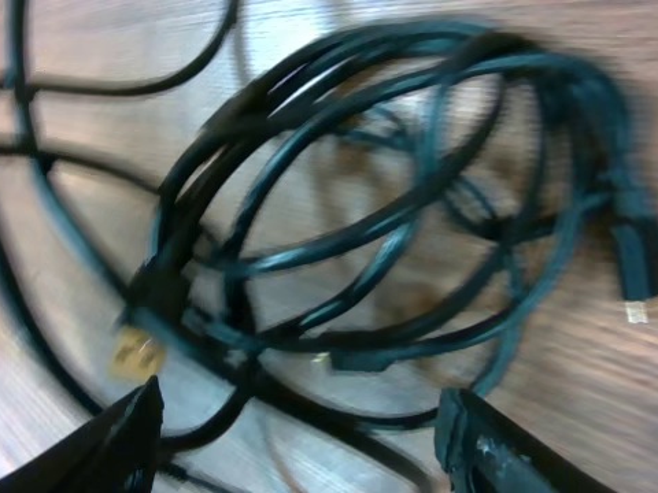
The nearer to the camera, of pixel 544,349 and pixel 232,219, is pixel 544,349.
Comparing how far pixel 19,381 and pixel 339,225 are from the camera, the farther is pixel 19,381.
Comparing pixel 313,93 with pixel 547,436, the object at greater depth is pixel 313,93.
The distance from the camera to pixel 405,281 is 163 millimeters.
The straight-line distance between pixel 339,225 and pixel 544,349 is 83 millimeters.
